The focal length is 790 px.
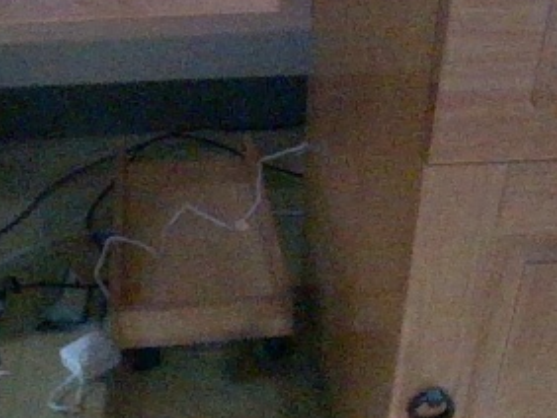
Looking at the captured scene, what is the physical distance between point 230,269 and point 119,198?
0.799 feet

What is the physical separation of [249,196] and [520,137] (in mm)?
699

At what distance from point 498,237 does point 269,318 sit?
47.7 cm

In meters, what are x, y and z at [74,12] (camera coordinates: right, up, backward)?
(-0.110, 0.105, -0.413)

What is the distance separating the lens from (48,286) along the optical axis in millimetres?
1163

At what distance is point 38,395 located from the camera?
1.000 m

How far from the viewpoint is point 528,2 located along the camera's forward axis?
0.471 meters

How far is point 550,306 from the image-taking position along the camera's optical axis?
2.060ft

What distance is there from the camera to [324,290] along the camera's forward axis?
96.0 centimetres

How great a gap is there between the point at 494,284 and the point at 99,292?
0.691 metres

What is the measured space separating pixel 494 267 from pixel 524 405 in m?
0.164

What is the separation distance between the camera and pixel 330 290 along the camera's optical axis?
91.9 centimetres

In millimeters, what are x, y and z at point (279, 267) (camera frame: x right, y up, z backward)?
(0, -77, -1054)

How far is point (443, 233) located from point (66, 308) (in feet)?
2.320

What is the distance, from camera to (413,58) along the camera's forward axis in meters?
0.548

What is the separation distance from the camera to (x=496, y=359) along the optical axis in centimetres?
65.7

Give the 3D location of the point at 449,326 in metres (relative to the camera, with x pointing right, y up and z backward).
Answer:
(0.134, -0.092, -0.630)

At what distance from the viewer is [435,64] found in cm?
50.0
